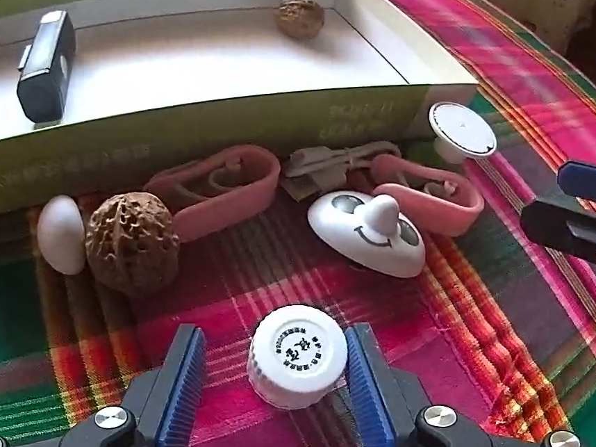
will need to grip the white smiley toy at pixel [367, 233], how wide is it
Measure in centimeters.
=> About 2.5 centimeters.
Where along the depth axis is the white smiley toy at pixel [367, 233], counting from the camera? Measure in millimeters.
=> About 137 millimeters.
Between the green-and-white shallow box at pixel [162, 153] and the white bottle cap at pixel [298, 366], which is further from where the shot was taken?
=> The green-and-white shallow box.
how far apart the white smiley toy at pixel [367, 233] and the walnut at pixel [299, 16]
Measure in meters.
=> About 0.161 meters.
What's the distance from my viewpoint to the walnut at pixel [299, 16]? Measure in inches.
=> About 9.2 inches.
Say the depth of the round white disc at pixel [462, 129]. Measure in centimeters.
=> About 16.8 centimeters.
